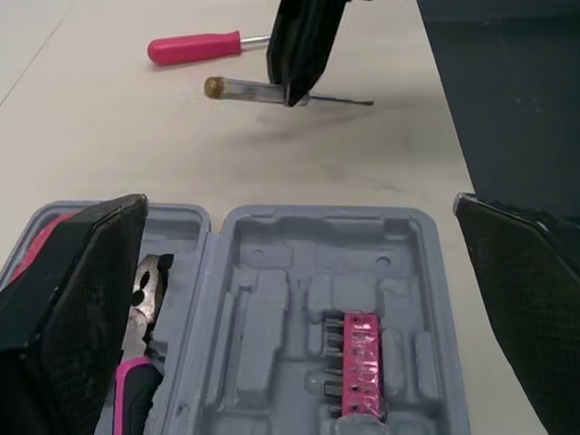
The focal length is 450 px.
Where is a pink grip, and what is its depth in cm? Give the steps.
Location: (165, 51)
Endpoints: (147, 54), (240, 42)
Size in the image = sqrt((240 - 147)^2 + (54 - 42)^2) = 94 px
Real size ≈ 8.3 cm
Depth = focal length * real size / size in the image = 450 * 8.3 / 94 = 39.7 cm
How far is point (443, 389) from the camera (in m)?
0.189
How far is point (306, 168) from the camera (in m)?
0.300
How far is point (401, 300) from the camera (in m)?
0.221
